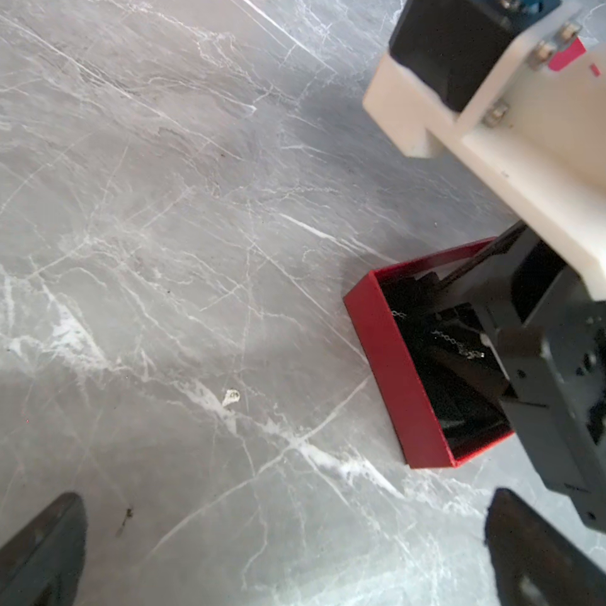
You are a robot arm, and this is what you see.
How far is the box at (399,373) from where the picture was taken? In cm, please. 18.6
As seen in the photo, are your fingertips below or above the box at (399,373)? below
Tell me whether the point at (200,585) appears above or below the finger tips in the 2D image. below
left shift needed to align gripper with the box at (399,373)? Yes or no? no
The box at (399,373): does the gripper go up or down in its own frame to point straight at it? down
